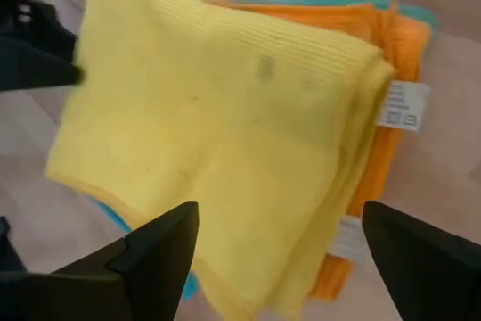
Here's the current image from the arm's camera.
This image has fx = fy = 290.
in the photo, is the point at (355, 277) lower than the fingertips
Yes.
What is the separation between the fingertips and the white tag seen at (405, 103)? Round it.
The white tag seen at (405, 103) is 4 inches away.
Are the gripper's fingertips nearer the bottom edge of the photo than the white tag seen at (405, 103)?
Yes.
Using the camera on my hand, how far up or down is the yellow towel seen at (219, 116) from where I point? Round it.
About 1 inch up.
